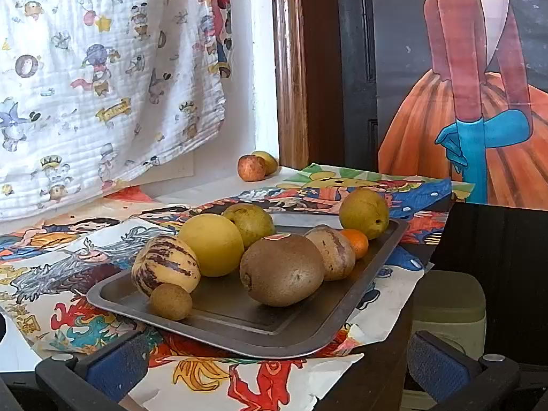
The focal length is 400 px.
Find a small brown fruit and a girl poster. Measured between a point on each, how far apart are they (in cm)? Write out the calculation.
Small brown fruit: at (170, 301), depth ≈ 26.8 cm
Girl poster: at (488, 56), depth ≈ 82.0 cm
Gap across the image ≈ 77.1 cm
Depth gap = 82.0 - 26.8 = 55.2 cm
Distance = sqrt(gap across the image^2 + depth gap^2) = sqrt(77.1^2 + 55.2^2) = 94.8 cm
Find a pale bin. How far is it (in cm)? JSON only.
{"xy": [450, 308], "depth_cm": 79.7}
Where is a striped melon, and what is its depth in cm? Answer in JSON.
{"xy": [165, 265], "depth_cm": 28.2}
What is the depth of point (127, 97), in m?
0.593
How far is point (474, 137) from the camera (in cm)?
90.0
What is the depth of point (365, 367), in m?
0.221
